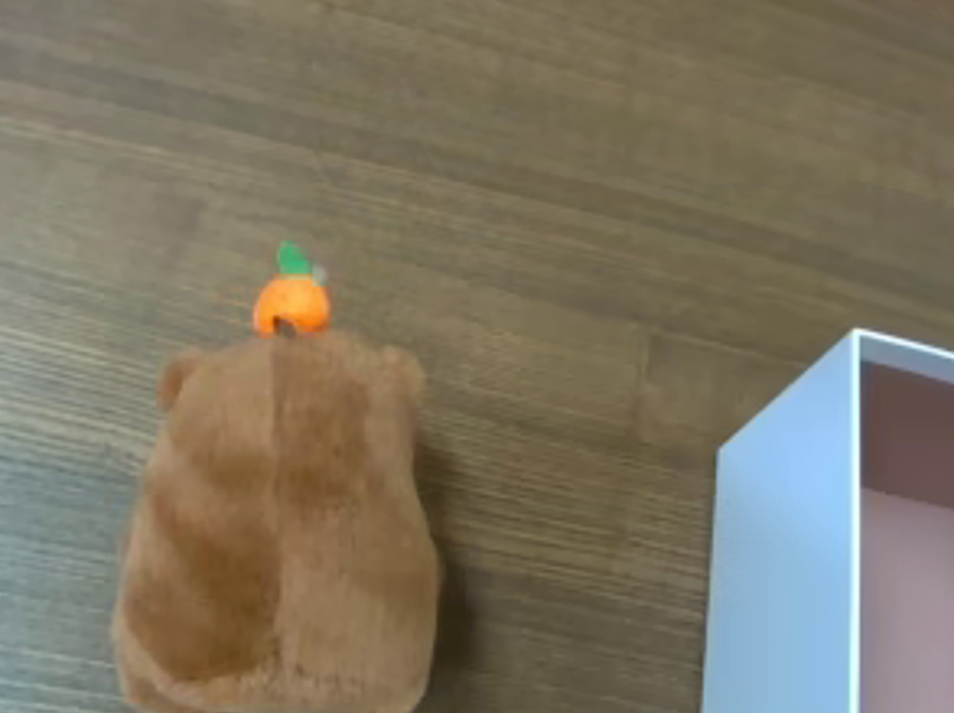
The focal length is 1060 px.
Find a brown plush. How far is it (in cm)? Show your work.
Location: (278, 597)
Edge pixels: (129, 537), (429, 532)
Span in pixels = √((429 − 129)² + (537 − 532)²) = 300 px
Physical span ≈ 7.0 cm
Depth = focal length × physical span / span in pixels = 1060 × 7.0 / 300 = 24.7 cm
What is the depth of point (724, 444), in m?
0.376
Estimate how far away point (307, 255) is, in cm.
36.3
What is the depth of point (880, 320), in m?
0.415
